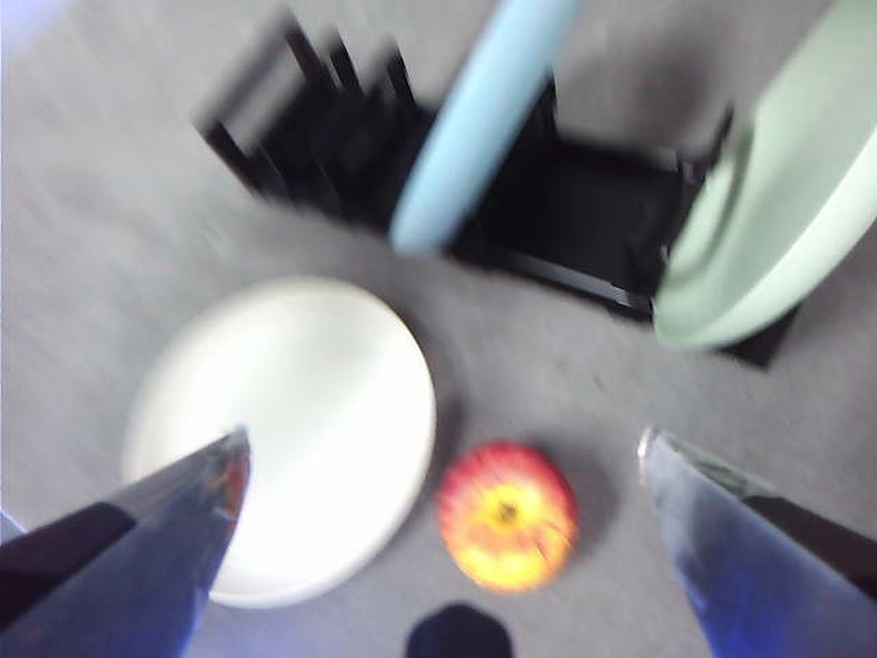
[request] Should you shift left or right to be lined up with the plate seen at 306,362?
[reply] Left.
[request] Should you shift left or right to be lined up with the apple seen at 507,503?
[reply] Right.
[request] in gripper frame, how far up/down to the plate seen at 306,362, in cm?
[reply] Down 10.0 cm.
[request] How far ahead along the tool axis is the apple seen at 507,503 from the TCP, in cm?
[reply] Approximately 12.7 cm.
